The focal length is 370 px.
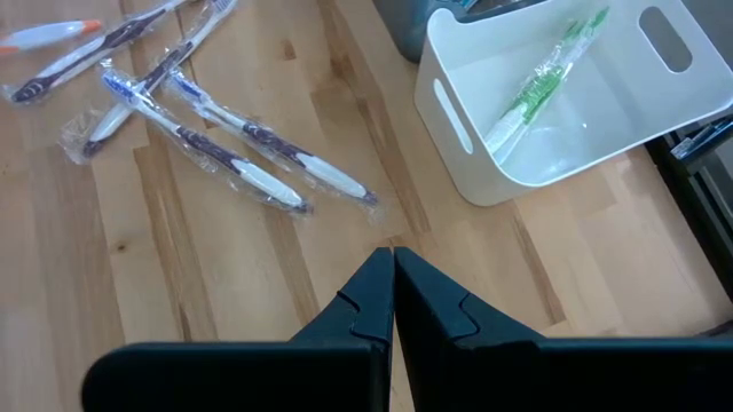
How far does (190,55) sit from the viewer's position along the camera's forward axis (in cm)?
31.0

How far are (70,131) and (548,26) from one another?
0.397 metres

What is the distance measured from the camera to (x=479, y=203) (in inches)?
11.47

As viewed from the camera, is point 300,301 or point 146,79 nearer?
point 300,301

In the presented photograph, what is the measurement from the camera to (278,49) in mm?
320

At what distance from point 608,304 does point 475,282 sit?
10.8 cm

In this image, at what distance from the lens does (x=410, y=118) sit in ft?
1.035

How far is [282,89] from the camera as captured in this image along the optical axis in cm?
31.0

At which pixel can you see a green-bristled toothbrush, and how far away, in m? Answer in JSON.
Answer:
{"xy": [538, 85], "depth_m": 0.303}

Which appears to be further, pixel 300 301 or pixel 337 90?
pixel 337 90

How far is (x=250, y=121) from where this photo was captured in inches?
11.68

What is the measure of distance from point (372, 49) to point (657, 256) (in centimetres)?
29.7

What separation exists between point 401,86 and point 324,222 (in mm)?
137

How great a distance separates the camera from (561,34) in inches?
12.85

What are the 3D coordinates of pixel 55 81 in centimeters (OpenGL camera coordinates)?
(-24.2, 9.5, -29.0)

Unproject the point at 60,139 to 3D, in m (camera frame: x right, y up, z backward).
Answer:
(-0.232, 0.048, -0.281)

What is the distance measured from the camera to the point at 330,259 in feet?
0.912
